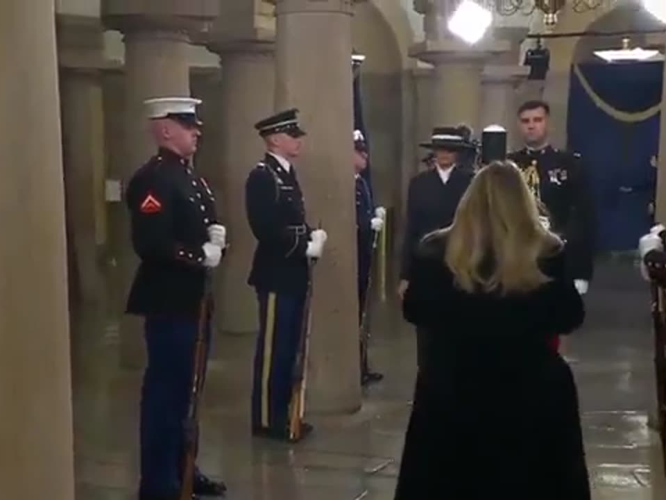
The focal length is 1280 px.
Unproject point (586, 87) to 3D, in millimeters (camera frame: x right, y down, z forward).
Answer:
(3579, -2297, 18096)

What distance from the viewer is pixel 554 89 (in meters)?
16.6

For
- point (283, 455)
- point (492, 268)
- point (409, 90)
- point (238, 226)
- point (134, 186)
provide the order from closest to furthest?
point (492, 268) < point (134, 186) < point (283, 455) < point (238, 226) < point (409, 90)

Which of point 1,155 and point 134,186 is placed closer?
point 1,155

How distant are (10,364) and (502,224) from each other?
136cm

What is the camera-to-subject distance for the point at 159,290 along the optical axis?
521 centimetres

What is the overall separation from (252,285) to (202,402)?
59.7 inches

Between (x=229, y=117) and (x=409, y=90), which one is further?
(x=409, y=90)

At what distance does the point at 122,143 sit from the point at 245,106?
158 cm

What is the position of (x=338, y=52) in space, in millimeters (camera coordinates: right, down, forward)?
(28, -1065, 6889)

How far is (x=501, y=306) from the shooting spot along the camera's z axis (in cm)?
349

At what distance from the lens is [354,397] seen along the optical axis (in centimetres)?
722

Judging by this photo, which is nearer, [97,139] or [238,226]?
[238,226]

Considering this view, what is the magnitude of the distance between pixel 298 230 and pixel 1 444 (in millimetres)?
3574

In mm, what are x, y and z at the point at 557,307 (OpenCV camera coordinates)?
(616, 159, 3518)

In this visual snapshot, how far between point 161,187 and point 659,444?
2961 mm

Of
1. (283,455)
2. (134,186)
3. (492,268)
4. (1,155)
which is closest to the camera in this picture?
(1,155)

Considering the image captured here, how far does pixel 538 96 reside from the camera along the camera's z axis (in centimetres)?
1583

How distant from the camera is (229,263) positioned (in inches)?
421

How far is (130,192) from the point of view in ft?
17.3

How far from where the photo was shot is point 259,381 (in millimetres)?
6653

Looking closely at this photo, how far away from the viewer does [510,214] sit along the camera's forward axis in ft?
11.4

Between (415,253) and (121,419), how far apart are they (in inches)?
159
